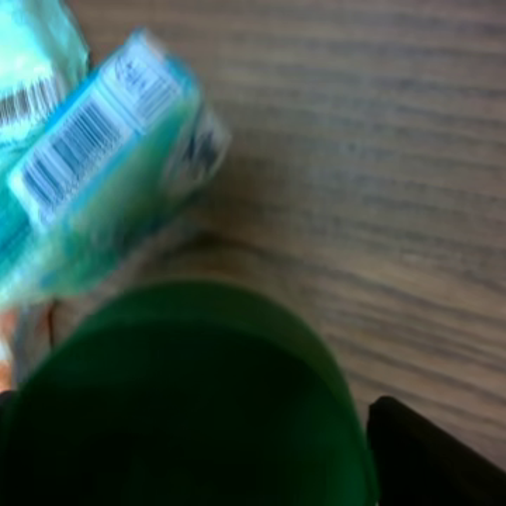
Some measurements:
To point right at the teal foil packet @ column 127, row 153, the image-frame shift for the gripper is up.
